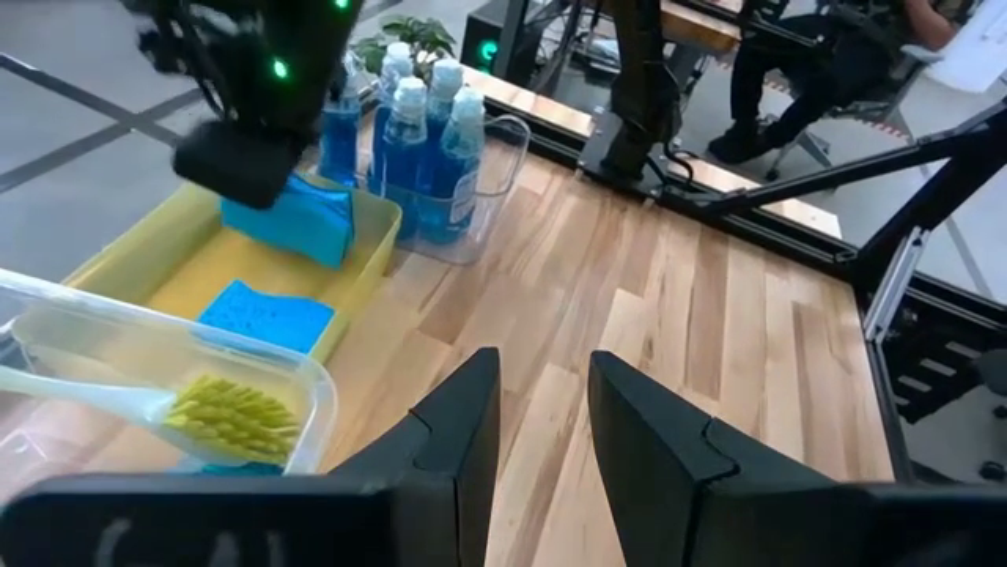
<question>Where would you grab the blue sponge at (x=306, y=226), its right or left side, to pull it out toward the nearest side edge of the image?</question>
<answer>left</answer>
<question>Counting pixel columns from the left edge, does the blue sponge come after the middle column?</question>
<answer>no</answer>
